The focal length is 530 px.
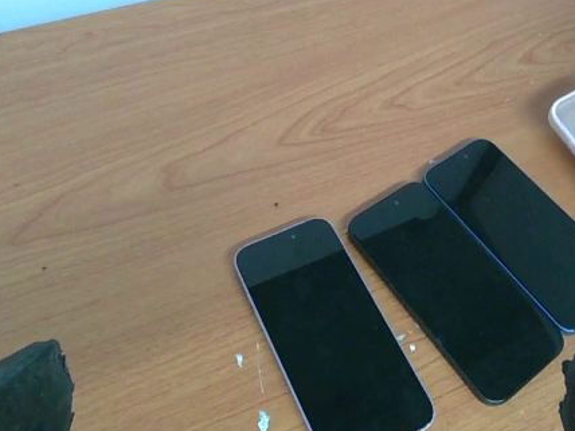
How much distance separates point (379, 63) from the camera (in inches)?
17.76

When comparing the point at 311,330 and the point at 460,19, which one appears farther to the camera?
the point at 460,19

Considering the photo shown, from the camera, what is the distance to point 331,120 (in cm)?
41.7

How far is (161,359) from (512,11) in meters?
0.448

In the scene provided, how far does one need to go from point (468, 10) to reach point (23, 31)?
41.0cm

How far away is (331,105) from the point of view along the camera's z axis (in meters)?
0.425

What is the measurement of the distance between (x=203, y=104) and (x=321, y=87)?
0.099m

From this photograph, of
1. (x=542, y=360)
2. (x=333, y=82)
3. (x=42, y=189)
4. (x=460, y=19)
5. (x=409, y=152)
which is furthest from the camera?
(x=460, y=19)

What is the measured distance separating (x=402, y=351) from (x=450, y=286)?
2.19 inches

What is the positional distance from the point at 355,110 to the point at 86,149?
0.688 ft

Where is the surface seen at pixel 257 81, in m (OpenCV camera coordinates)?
(-0.025, -0.112, 0.435)

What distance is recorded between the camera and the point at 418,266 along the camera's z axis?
1.139 feet

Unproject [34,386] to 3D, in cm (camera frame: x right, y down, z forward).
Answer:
(-4.0, 2.7, 8.7)

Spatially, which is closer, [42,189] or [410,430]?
[410,430]

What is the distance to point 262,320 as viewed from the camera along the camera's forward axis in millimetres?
327

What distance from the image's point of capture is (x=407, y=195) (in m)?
0.374

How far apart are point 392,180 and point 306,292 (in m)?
0.114

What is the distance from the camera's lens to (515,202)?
0.375 m

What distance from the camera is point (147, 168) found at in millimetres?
388

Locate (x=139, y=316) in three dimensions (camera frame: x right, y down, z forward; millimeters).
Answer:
(-91, 62, 333)

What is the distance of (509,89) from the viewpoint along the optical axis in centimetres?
44.2

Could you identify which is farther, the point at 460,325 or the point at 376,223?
the point at 376,223

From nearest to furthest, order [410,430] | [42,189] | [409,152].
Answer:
1. [410,430]
2. [42,189]
3. [409,152]
